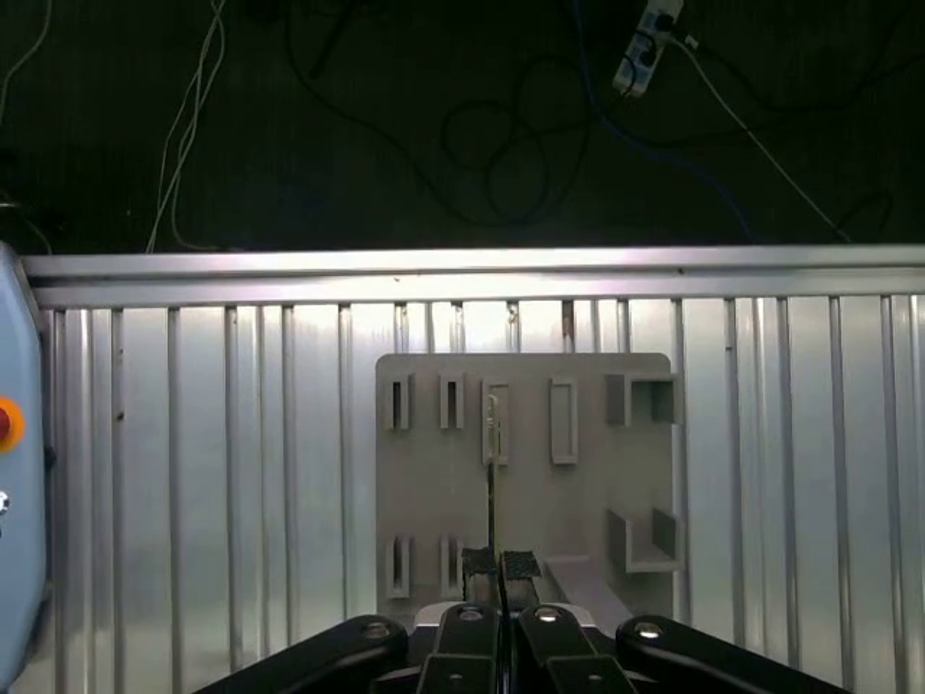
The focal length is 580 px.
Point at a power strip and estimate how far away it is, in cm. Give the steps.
Location: (633, 75)
Opposite edges: (631, 38), (663, 52)
Apparent span = sqrt((663 - 631)^2 + (52 - 38)^2) = 35 px
Actual span: about 7.6 cm
Depth = focal length * actual span / apparent span = 580 * 7.6 / 35 = 125.9 cm
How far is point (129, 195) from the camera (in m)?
1.220
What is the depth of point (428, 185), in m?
1.235
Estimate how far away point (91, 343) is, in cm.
39.9
